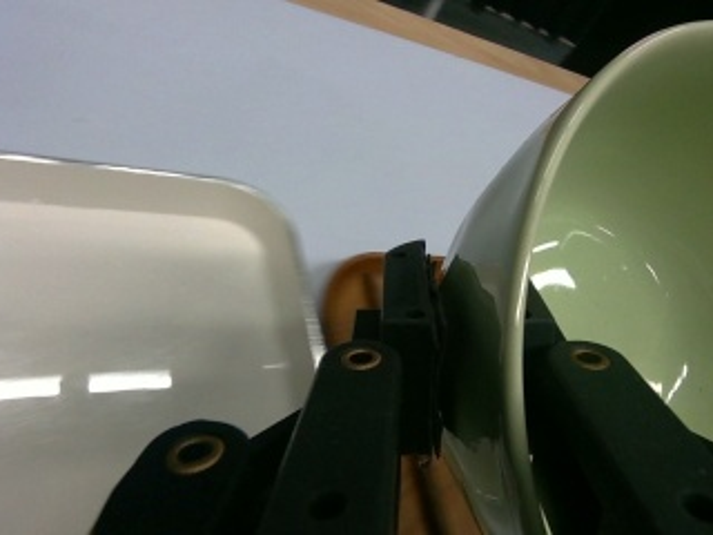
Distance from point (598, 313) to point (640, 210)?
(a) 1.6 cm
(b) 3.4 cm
b
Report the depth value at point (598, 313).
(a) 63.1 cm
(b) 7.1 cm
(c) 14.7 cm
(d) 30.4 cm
c
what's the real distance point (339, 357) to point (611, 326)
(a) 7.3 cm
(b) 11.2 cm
b
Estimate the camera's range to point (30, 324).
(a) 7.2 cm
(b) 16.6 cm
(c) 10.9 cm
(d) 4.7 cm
b
